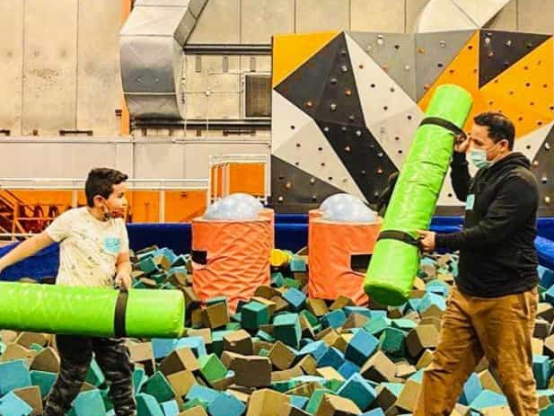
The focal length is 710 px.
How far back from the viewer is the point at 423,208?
8.73 ft

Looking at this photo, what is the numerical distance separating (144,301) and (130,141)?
1084 cm

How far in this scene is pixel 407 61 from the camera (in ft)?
27.6

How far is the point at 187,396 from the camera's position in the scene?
318 cm

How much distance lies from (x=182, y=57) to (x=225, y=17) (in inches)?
47.4

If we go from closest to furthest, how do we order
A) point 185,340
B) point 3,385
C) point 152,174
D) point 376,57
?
point 3,385
point 185,340
point 376,57
point 152,174

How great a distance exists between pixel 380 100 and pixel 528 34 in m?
1.89

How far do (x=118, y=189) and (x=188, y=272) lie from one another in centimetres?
371

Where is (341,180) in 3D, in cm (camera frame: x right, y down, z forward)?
(76, -33, 835)

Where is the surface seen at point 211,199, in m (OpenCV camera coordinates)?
(-0.85, -0.12, 9.31)

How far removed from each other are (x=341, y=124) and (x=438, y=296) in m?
3.56

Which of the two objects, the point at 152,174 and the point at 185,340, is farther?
the point at 152,174

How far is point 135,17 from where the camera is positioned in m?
12.1

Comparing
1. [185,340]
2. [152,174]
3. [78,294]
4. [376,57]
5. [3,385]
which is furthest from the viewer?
[152,174]

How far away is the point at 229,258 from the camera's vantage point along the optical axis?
16.8 ft

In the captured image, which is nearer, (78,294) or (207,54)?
(78,294)

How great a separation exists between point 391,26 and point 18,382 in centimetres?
1159

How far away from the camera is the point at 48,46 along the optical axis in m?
13.7

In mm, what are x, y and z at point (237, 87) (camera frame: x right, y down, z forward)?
(-745, -2272, 13520)

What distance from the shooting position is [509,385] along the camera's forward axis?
7.44 ft

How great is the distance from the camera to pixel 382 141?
8.32 meters

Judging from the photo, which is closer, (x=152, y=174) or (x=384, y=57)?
(x=384, y=57)

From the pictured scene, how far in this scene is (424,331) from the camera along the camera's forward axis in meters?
3.96
